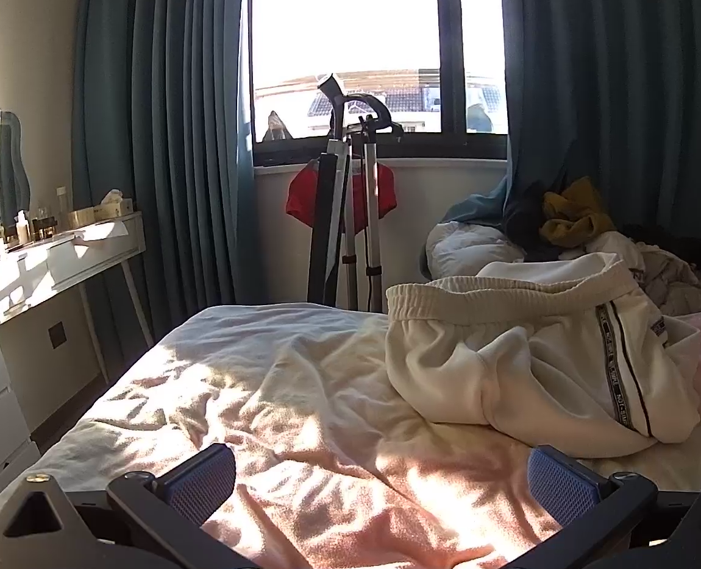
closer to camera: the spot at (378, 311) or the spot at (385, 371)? It's the spot at (385, 371).
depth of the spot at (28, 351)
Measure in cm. Roughly 140.1 cm.
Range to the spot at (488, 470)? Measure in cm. Approximately 37.1 cm.
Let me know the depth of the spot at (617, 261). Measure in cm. The depth is 52.8 cm.
